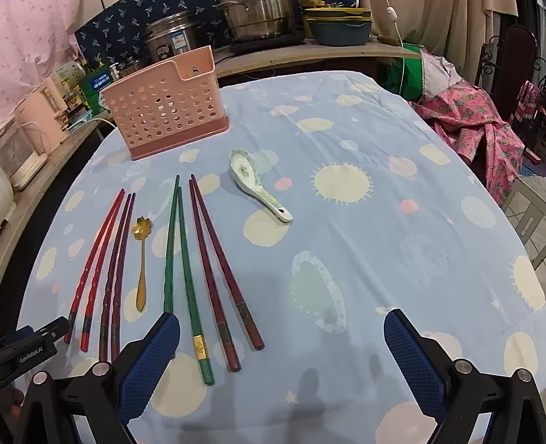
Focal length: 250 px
The depth of the pink perforated holder located at (170, 108) is 35 cm.
The range from the camera to the blue patterned tablecloth located at (362, 230) is 22 cm.
The range from the camera to the spot at (434, 74) is 69 cm.
A string stretched from the blue patterned tablecloth located at (362, 230) to the pink perforated holder located at (170, 108) would measure 33 cm.
Comparing the spot at (295, 330) with the spot at (178, 149), the nearer to the camera is the spot at (295, 330).
